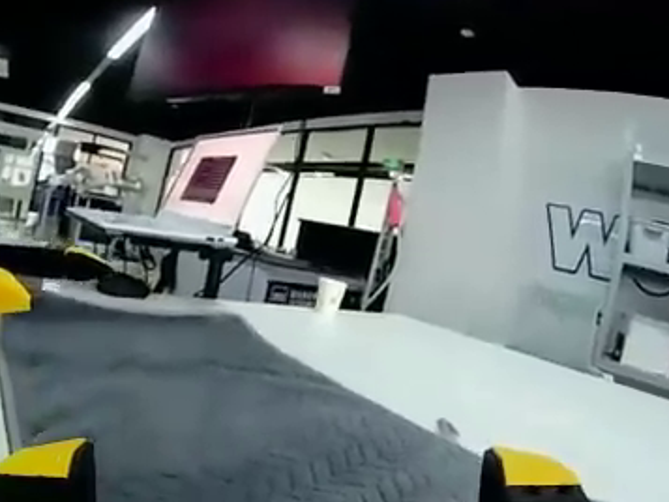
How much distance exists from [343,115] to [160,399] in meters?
4.681

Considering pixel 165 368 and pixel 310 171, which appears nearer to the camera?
pixel 165 368

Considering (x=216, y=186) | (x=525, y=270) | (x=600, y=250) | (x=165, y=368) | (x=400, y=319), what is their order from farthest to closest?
(x=525, y=270) → (x=600, y=250) → (x=400, y=319) → (x=216, y=186) → (x=165, y=368)

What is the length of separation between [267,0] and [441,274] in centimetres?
243.7

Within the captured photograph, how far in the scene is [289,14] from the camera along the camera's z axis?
0.698 metres

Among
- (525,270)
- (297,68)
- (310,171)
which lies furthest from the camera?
(310,171)

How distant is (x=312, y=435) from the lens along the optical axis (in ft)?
0.948

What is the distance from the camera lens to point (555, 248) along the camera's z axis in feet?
8.257

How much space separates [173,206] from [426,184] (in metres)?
2.441

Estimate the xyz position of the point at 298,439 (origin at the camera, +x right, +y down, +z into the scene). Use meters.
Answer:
(-0.024, 0.144, 0.278)

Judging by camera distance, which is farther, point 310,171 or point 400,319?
point 310,171

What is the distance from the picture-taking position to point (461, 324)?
8.952 feet

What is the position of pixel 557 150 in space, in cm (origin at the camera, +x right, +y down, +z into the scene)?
(168.2, -75.3, 255.7)

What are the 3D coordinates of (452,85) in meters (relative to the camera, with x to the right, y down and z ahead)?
(0.999, -1.354, 2.957)

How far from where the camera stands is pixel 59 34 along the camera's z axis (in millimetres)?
2991

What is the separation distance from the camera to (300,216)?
483.1 cm

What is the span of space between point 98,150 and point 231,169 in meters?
5.808

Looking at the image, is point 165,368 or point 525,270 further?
point 525,270

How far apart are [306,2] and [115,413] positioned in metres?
0.773

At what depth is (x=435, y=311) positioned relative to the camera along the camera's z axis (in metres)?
2.848

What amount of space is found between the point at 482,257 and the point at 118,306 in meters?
2.587

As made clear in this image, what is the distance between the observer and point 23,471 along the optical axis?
0.198 ft

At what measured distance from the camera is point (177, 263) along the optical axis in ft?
10.258
